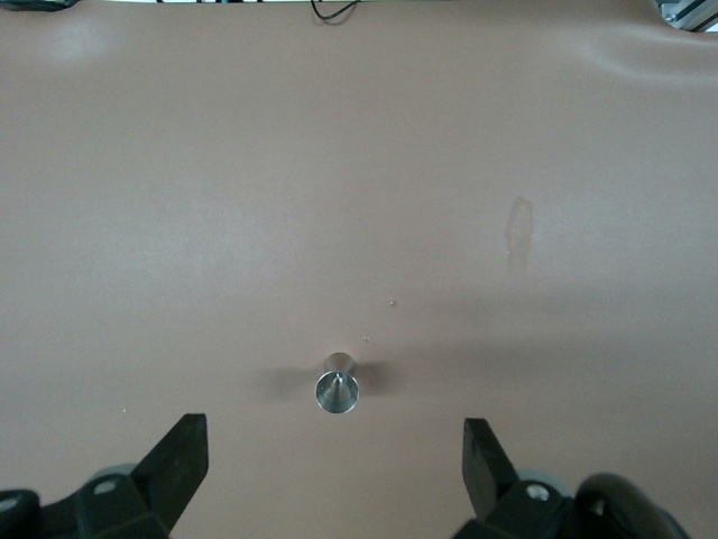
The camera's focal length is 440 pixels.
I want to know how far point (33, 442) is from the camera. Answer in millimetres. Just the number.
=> 577
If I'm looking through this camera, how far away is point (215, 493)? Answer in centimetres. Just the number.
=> 58.8
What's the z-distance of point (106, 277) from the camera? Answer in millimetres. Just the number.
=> 577
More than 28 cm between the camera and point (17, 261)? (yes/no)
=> yes
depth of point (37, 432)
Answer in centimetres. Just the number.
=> 57.7
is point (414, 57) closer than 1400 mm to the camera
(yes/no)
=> yes
